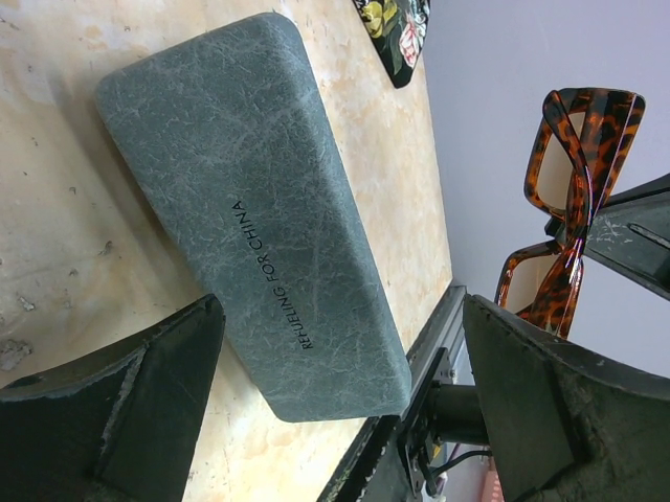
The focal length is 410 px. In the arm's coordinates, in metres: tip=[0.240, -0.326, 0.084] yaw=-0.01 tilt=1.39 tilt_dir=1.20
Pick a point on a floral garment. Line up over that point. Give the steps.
Floral garment: at (396, 23)
Where the gripper would land: (343, 304)
Error right in the picture ≈ 0.189 m
Error up in the picture ≈ 0.322 m
Picture right, in the arm's axes = (cos(yaw), sin(yaw)) = (cos(-0.01), sin(-0.01)) = (1.000, -0.010)
Picture up, in the arm's axes = (-sin(yaw), cos(yaw)) = (0.010, 1.000)
Move = error right * picture right + error up * picture up = 0.189 * (1.000, -0.010) + 0.322 * (0.010, 1.000) = (0.192, 0.320) m
New position = tip + move = (0.240, -0.326) + (0.192, 0.320) = (0.432, -0.006) m
Distance to move = sqrt(0.192^2 + 0.320^2) = 0.373 m
Lined up before moving (within 0.02 m)? 0.373 >= 0.02, so no
